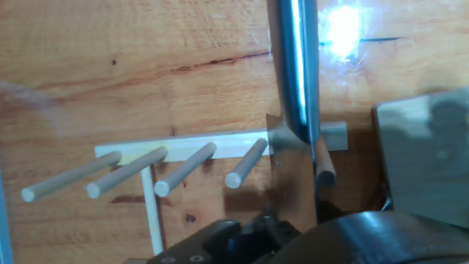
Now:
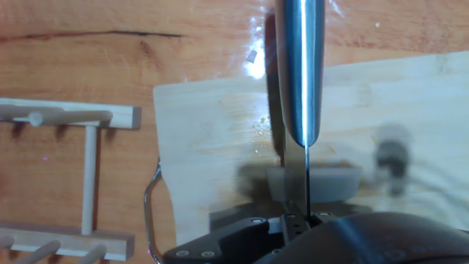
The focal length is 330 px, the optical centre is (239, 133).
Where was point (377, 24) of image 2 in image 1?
out of view
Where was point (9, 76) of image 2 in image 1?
[195, 108]
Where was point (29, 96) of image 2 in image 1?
[220, 127]
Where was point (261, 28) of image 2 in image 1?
out of view
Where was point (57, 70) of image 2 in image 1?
[248, 96]
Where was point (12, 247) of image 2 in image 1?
out of view
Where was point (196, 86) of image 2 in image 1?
[433, 100]
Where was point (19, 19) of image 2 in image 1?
[199, 44]
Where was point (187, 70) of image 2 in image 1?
[407, 78]
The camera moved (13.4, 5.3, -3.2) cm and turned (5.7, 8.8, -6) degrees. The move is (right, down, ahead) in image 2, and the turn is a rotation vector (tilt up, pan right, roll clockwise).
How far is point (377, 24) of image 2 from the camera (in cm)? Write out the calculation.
Match in image 1: out of view, so can't triangulate
Estimated depth ≈ 28.6 cm
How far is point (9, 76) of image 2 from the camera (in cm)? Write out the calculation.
Match in image 1: (195, 108)
Lens distortion: small
Without the rotation = (195, 108) rotated by (-5.7, -8.8, 6) degrees = (143, 133)
Shift in x = 143 - 9 = 134 px
Pixels from centre = 143 - 239 = -96 px
Depth = (focal length · move right - pixels from centre · move ahead) / shift = (330 · 13.4 - (-96) · (-3.2)) / 134 = (4422 - 307.2) / 134 = 4114.8 / 134 = 30.7 cm
